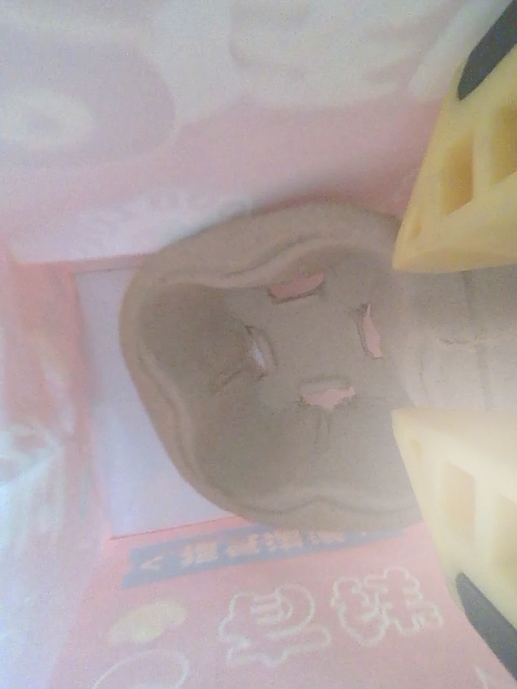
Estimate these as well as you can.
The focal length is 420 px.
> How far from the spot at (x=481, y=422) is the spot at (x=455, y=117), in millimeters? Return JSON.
{"value_mm": 53}
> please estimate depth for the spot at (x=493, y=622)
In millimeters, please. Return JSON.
{"value_mm": 56}
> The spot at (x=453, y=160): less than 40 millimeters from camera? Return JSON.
{"value": false}
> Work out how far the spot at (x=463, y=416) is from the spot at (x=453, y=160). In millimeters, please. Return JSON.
{"value_mm": 48}
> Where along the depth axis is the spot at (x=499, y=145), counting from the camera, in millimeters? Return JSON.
{"value_mm": 59}
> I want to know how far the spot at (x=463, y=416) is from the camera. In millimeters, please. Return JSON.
{"value_mm": 84}
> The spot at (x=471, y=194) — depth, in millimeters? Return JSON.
{"value_mm": 72}
